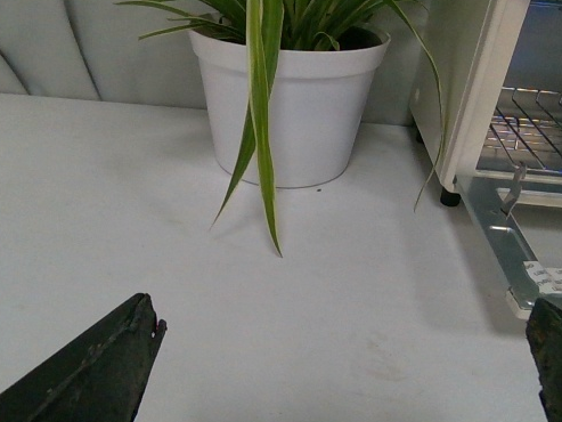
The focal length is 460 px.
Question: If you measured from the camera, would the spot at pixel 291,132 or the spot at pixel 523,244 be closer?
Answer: the spot at pixel 523,244

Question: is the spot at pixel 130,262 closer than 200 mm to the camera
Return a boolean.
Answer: false

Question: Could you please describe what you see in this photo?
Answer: A green, long-leaved plant in a white pot stands on a white surface, in front of a grey padded backdrop. To the right is part of a pale appliance with its door open and a wire rack inside. Dark gripper fingers show at the two lower corners.

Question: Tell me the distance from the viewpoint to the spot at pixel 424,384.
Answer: 251 mm

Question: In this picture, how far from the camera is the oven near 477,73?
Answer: 331 mm

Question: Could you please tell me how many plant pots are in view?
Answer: One plant pot.

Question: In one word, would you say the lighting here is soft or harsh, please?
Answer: Soft.

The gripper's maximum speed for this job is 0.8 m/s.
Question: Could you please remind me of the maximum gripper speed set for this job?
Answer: The maximum gripper speed is 0.8 m/s.

